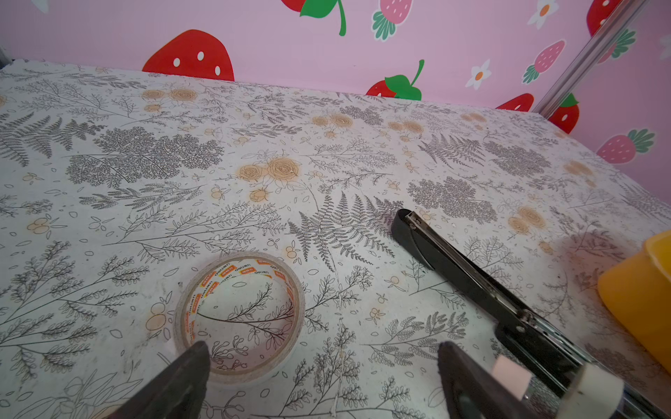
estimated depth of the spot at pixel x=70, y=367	153 millimeters
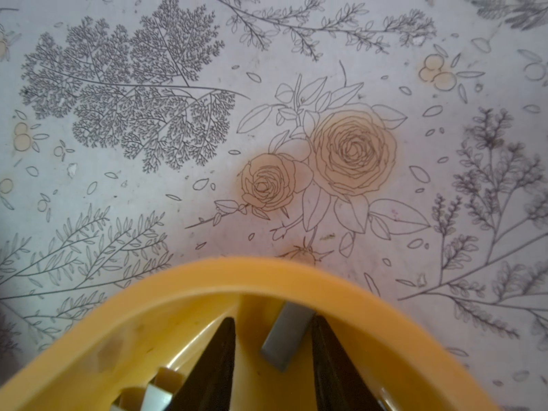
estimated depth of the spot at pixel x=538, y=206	96 millimeters
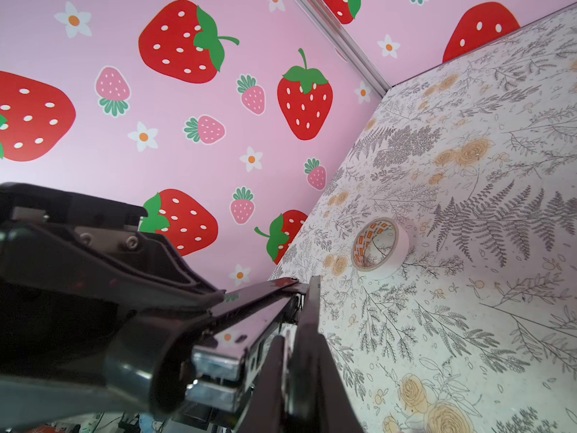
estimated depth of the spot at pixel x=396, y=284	326 millimeters
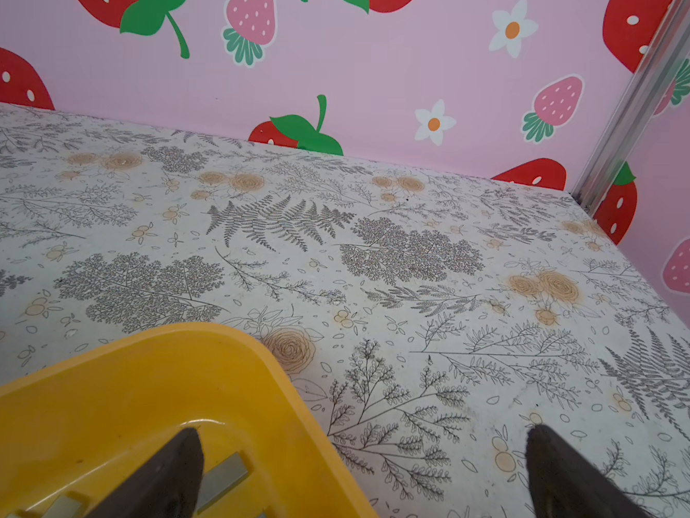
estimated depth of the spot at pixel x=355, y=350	263 millimeters
